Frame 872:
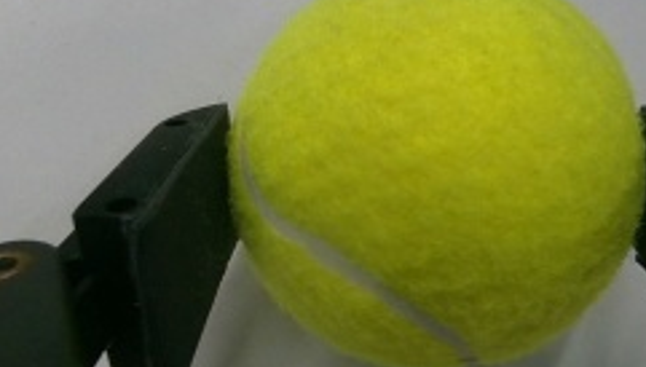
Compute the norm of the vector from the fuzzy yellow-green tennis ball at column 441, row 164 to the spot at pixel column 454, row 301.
Roughly 0.7 inches.
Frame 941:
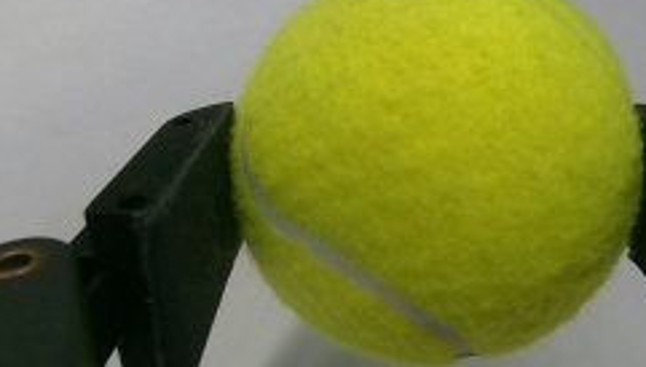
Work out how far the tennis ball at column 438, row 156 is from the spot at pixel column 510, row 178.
Roughly 0.3 inches.
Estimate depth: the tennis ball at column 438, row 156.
Roughly 2.5 inches.
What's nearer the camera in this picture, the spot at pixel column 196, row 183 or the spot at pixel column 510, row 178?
The spot at pixel column 510, row 178.
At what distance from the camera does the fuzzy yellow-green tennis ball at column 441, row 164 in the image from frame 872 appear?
Roughly 2.6 inches.
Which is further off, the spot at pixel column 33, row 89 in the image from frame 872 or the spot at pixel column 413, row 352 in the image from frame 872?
The spot at pixel column 33, row 89 in the image from frame 872.
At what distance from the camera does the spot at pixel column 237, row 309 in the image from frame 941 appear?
Roughly 6.4 inches.
